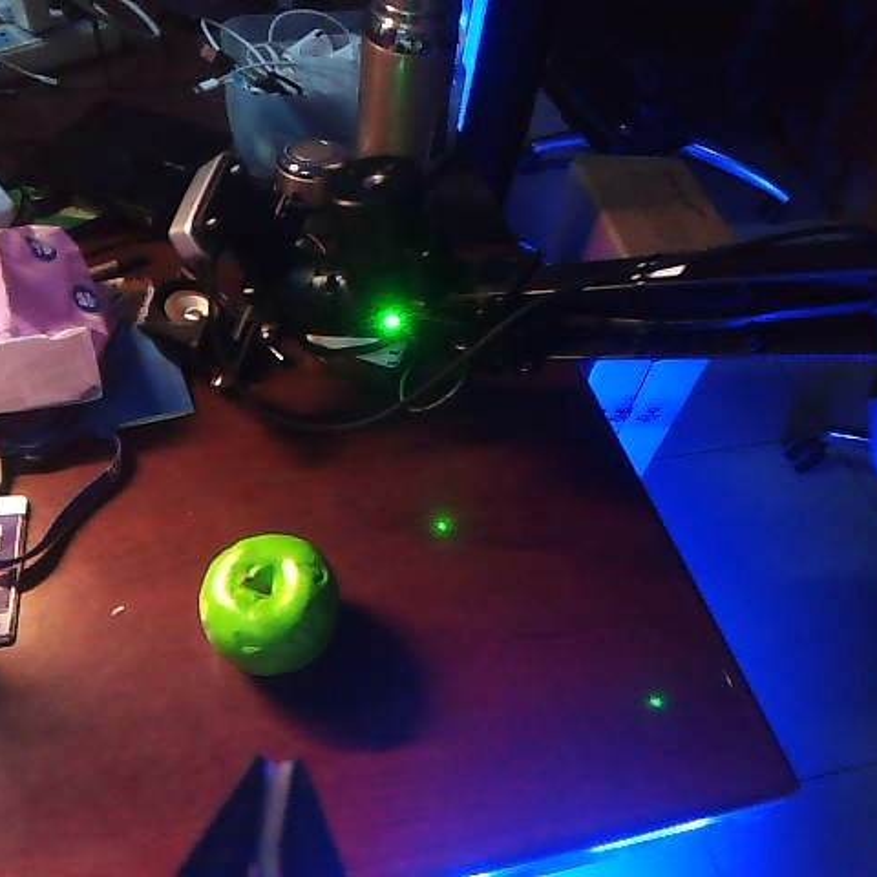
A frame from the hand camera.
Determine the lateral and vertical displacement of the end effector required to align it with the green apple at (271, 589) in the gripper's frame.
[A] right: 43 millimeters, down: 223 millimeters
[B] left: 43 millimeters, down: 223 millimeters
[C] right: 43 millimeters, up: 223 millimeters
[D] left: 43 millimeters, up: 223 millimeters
[B]
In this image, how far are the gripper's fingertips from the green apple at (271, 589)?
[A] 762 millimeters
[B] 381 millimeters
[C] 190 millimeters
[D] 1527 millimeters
[B]
